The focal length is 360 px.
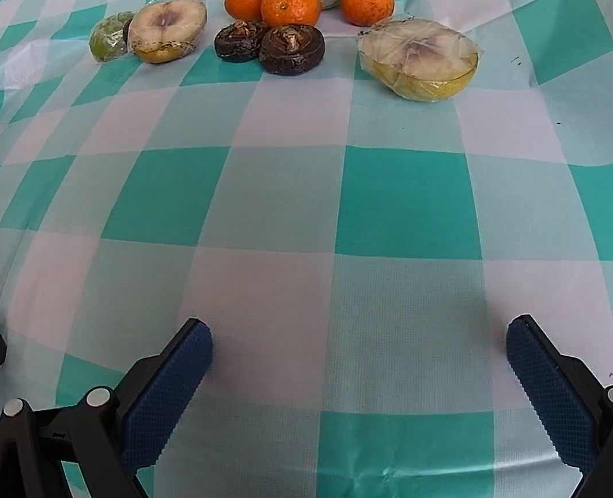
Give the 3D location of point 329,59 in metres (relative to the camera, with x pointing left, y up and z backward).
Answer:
(-0.012, 0.119, -0.200)

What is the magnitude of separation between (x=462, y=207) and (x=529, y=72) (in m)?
0.112

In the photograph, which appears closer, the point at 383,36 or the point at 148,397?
the point at 148,397

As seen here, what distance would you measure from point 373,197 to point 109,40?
282mm

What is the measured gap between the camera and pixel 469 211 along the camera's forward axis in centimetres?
13.5

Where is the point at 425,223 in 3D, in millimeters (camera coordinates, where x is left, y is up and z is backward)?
(-47, 10, -135)

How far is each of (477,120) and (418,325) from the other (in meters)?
0.115

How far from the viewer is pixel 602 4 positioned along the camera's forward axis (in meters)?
0.104

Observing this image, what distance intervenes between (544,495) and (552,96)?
0.648 feet

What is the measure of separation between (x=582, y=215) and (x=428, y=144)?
0.082 m

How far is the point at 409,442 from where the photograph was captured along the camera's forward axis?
9.7 centimetres

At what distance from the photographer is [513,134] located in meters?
0.153

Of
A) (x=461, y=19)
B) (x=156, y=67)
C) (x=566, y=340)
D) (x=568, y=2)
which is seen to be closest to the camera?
(x=566, y=340)

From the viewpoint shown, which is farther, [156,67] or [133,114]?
[156,67]

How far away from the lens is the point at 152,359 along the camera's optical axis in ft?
0.290

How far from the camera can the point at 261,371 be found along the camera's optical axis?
11.6 cm

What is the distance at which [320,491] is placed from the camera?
0.307 feet

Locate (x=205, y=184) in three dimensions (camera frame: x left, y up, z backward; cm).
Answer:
(4.8, 2.9, -16.0)

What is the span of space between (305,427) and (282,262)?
6.1 cm

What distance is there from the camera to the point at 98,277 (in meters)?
0.143

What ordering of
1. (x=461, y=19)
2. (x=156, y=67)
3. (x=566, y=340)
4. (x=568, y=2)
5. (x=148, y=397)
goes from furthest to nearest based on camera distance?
(x=156, y=67)
(x=461, y=19)
(x=568, y=2)
(x=566, y=340)
(x=148, y=397)

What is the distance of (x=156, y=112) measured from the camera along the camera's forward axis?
0.196 meters

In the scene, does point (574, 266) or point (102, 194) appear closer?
point (574, 266)
